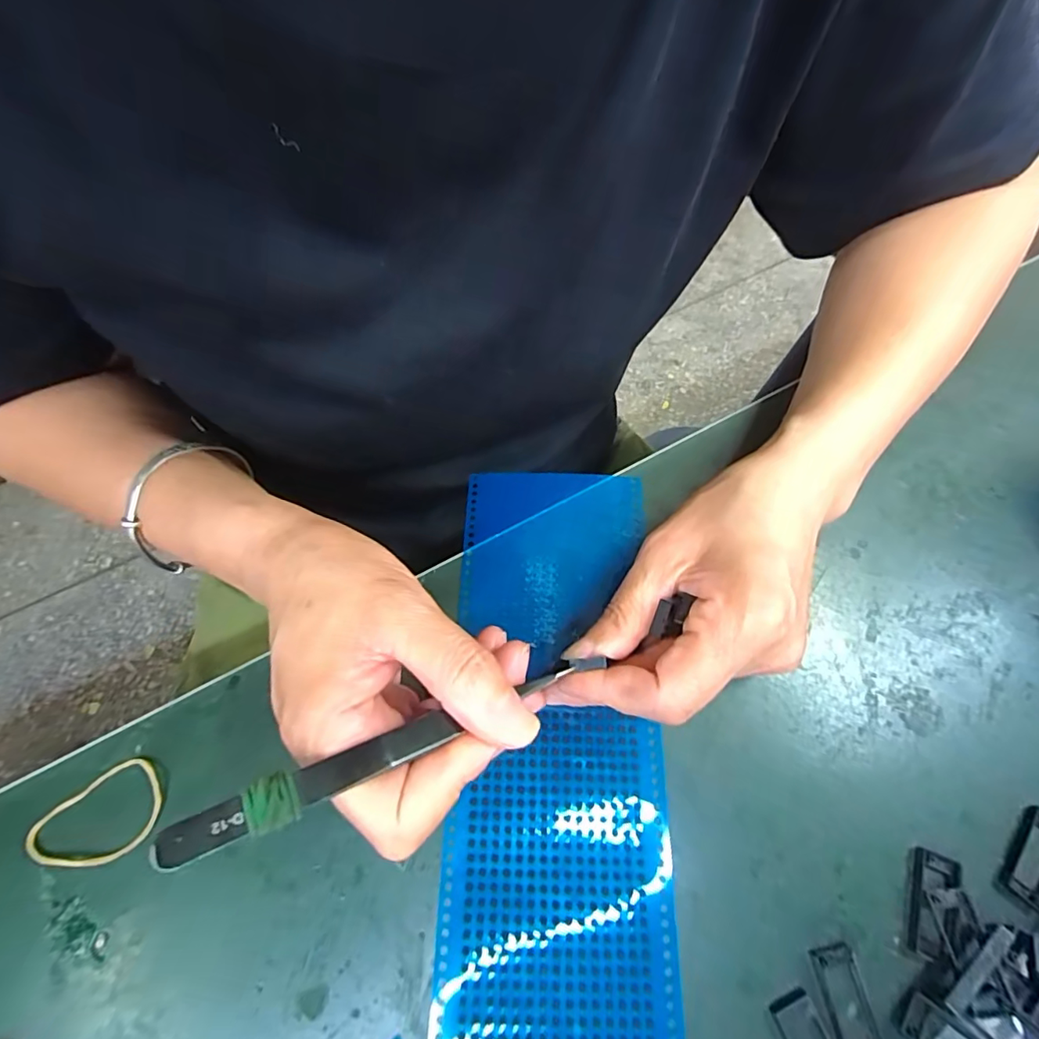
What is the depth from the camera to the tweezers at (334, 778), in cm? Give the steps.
Edge pixels: (157, 868), (565, 665)
Actual size across the line of sight ≈ 13.5 cm
Apparent size = √((565 - 157)² + (868 - 665)²) = 456 px
Focal length ≈ 530 px
Distance from the camera = focal length × actual size / apparent size = 530 × 13.5 / 456 = 15.7 cm
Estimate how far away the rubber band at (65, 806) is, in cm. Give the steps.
Edge pixels: (32, 862), (159, 774)
Actual size across the line of sight ≈ 5.9 cm
Apparent size = √((159 - 32)² + (862 - 774)²) = 155 px
Distance from the camera = focal length × actual size / apparent size = 530 × 5.9 / 155 = 20.2 cm
